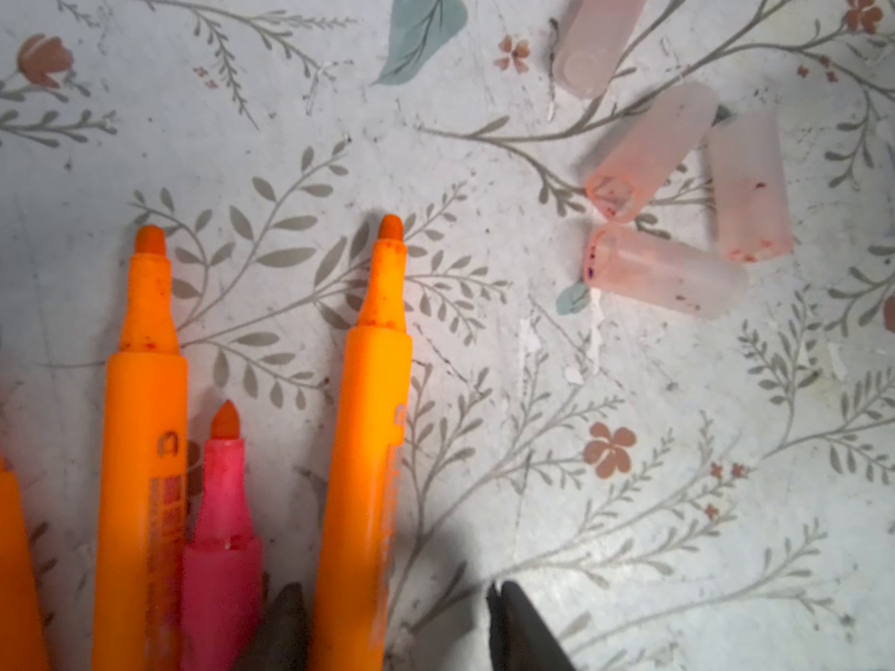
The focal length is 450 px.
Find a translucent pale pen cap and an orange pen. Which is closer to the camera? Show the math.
Translucent pale pen cap: pixel (592, 44), depth ≈ 11.8 cm
Orange pen: pixel (347, 637), depth ≈ 8.3 cm
Compare the depths: 8.3 < 11.8
Answer: orange pen
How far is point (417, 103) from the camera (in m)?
0.11
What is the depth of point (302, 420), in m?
0.10
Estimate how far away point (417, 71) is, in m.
0.12
